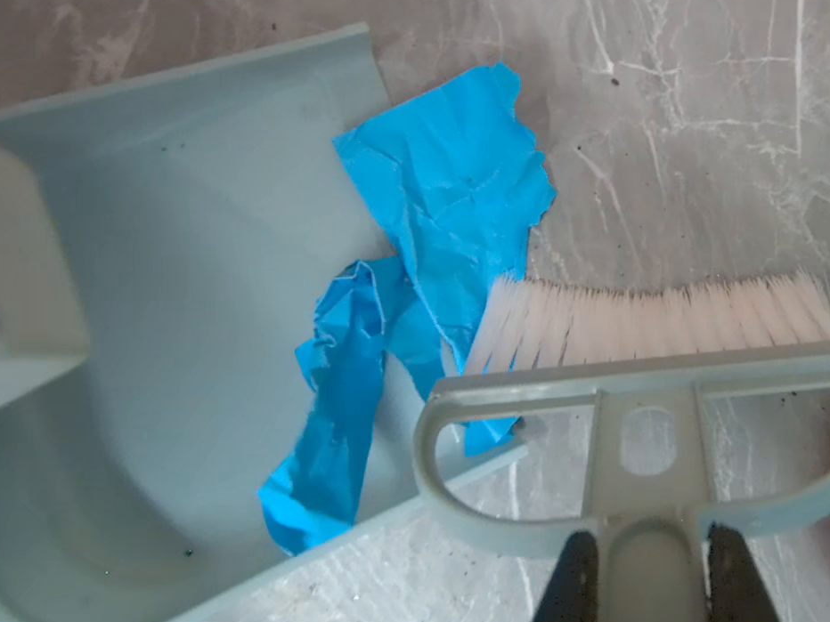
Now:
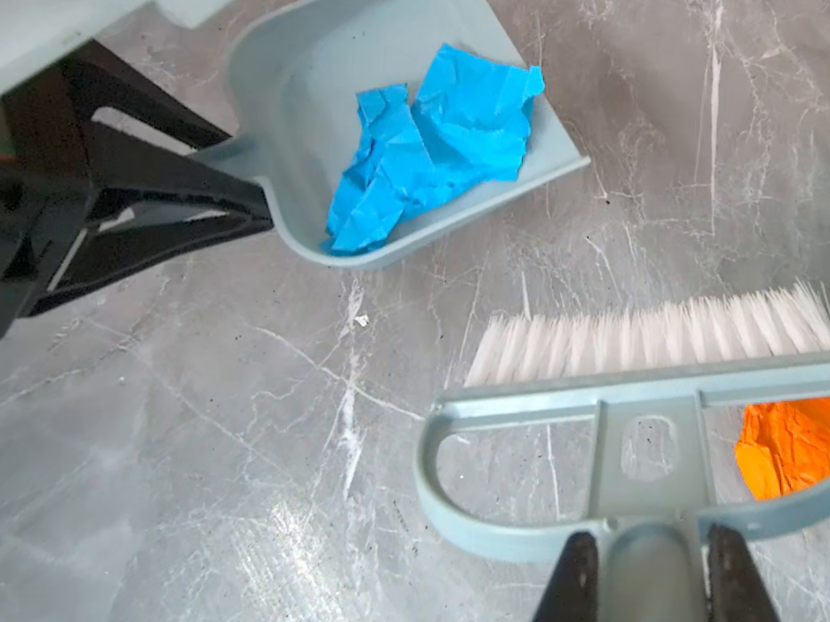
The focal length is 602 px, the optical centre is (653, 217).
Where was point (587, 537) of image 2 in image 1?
on the gripper
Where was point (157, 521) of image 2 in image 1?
out of view
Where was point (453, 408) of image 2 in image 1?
moved
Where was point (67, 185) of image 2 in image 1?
moved
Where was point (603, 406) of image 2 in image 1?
moved
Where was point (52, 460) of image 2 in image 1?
out of view
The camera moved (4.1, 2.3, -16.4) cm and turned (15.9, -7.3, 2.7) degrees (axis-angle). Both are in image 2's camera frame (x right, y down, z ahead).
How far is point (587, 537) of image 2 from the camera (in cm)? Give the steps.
Match in image 1: it moves with the camera, so can't triangulate
Depth: about 8.6 cm
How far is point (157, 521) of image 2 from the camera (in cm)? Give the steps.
Match in image 1: out of view, so can't triangulate
Depth: about 29.7 cm
